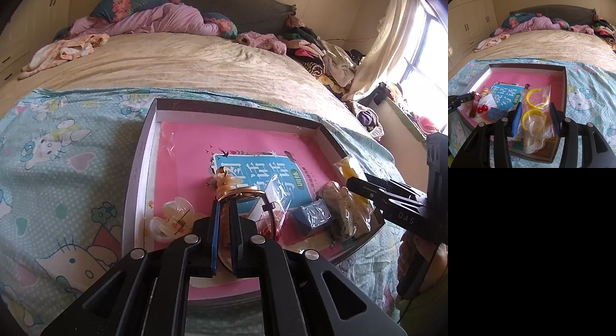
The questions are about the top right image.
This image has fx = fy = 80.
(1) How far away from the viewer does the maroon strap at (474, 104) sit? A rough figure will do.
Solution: 16 centimetres or so.
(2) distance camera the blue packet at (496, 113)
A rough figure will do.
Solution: Roughly 14 centimetres from the viewpoint.
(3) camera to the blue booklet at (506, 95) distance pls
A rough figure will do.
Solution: I'd estimate 20 centimetres.
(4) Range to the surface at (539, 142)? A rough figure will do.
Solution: 10 centimetres from the camera.
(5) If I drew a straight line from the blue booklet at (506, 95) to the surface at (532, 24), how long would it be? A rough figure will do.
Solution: They're about 135 centimetres apart.
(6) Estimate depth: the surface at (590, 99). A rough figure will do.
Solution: Approximately 16 centimetres.
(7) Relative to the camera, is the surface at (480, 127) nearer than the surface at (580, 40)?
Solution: yes
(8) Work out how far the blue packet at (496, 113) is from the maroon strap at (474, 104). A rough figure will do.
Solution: Looks like 7 centimetres.
